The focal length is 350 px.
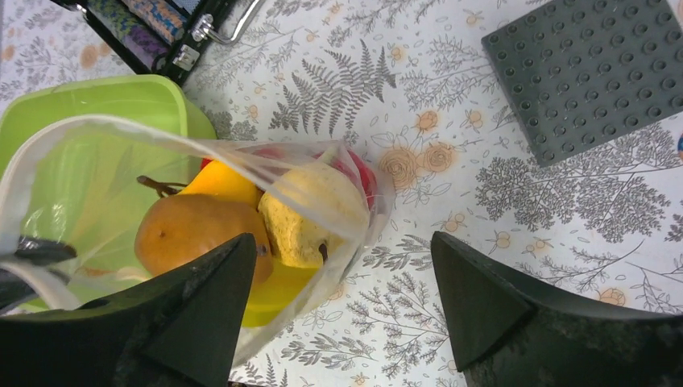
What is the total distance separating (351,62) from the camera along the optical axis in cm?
38.3

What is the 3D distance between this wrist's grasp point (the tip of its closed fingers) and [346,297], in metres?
0.233

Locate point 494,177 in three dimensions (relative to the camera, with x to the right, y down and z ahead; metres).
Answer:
(0.139, -0.018, 0.323)

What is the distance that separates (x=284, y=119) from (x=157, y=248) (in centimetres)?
24.3

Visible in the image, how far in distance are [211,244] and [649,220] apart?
333mm

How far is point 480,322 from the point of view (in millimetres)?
97

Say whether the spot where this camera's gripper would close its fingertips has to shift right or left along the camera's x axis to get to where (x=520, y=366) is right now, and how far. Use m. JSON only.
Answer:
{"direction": "right", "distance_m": 0.039}

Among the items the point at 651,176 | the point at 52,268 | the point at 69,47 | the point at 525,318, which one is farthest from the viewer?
the point at 69,47

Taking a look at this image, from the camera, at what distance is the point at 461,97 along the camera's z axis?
33.9 cm

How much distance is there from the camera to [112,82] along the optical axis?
0.406 m

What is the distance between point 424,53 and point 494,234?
19.3cm

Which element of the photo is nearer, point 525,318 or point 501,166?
point 525,318

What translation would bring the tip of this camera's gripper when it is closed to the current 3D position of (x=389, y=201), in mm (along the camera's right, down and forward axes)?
(46, -15, 207)

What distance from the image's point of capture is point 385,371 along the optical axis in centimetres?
34.6

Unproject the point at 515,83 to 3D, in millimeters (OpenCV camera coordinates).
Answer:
(149, -100, 303)

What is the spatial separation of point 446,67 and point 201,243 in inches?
11.11

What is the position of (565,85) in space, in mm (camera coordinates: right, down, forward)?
(186, -95, 291)

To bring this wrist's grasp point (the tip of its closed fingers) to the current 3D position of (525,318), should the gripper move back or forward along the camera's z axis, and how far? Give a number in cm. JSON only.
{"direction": "back", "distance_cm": 7.7}

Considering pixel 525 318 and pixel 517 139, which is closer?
pixel 525 318

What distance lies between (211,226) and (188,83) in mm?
343

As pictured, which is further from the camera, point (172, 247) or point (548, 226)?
point (548, 226)

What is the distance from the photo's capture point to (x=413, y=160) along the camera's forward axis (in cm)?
35.1

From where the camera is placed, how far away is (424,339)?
1.098ft

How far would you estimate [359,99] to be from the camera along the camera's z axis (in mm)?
377

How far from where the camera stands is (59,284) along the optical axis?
0.191 m

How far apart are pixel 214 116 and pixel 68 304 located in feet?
1.016

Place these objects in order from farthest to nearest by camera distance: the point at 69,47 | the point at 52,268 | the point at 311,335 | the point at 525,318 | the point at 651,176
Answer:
1. the point at 69,47
2. the point at 311,335
3. the point at 651,176
4. the point at 52,268
5. the point at 525,318
